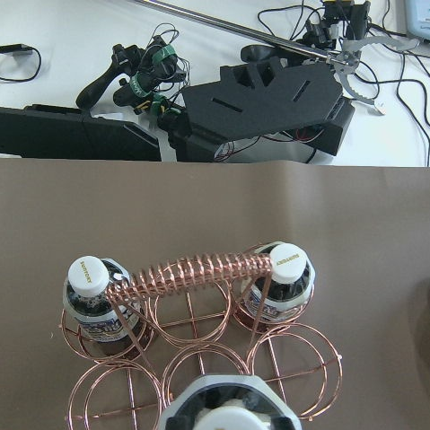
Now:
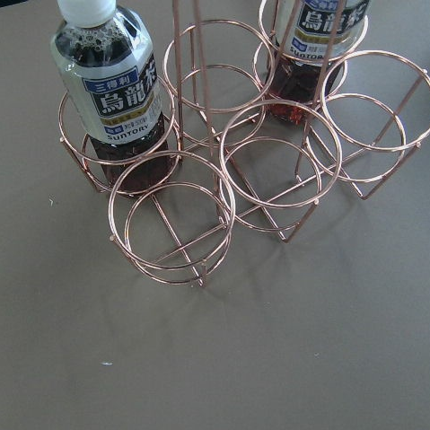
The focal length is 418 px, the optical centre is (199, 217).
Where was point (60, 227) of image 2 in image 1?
[51, 359]
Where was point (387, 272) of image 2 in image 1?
out of view
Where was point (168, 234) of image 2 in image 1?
[127, 394]
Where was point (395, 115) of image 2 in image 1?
[324, 365]
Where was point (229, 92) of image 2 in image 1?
[215, 285]
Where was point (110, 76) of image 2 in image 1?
[93, 322]
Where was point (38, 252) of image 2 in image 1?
[28, 374]
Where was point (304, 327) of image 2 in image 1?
out of view
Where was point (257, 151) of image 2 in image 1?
[220, 344]
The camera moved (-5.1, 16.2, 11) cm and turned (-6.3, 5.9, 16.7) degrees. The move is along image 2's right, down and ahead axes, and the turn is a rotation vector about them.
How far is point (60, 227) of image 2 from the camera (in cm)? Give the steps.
Match in image 1: (51, 359)
Lens distortion: small
Without the rotation = (51, 359) rotated by (6.3, -5.9, -16.7) degrees = (49, 356)
Parallax in y = 356 − 227 = 129 px
Pixels from centre = 356 − 217 = 139 px
Depth = (focal length × move down − pixels from centre × move ahead) / parallax = (418 × 16.2 − 139 × 11) / 129 = (6771.6 − 1529) / 129 = 5242.6 / 129 = 40.6 cm
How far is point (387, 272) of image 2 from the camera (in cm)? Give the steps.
Match in image 1: out of view, so can't triangulate
Depth ≈ 38.3 cm
